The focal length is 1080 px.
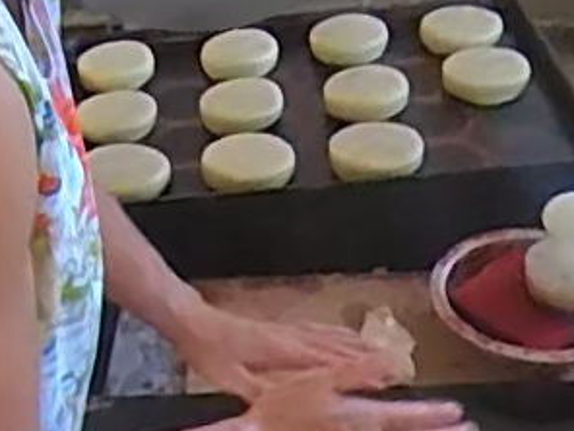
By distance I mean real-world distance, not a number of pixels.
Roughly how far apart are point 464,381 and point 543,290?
0.375 ft

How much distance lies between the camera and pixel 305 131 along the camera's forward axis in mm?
1264

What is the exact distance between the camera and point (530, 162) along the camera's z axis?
1144 mm

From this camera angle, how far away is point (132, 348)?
1.086 meters

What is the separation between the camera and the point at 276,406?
73.8 cm

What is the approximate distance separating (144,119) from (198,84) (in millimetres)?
140

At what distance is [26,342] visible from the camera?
540mm

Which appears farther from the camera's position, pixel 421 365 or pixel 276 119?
pixel 276 119

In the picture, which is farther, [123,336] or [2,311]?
[123,336]

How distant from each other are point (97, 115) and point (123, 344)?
0.328 meters

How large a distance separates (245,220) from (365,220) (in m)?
0.125

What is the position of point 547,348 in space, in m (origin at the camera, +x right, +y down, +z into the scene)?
(0.234, 0.120, 0.997)

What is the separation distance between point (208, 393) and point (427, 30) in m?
0.606

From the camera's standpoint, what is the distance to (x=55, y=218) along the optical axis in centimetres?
56.3

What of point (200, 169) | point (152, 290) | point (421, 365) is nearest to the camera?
point (152, 290)

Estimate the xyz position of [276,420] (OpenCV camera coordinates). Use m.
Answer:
(-0.007, 0.140, 0.735)

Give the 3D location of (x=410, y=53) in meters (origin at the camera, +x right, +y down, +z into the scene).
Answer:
(0.156, -0.207, 1.413)

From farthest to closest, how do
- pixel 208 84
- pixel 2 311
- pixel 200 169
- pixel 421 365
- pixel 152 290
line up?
pixel 208 84 → pixel 200 169 → pixel 421 365 → pixel 152 290 → pixel 2 311

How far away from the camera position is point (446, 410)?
80.7 cm

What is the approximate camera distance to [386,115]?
1262 millimetres

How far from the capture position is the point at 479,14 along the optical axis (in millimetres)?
1375

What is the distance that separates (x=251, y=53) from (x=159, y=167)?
0.257 meters
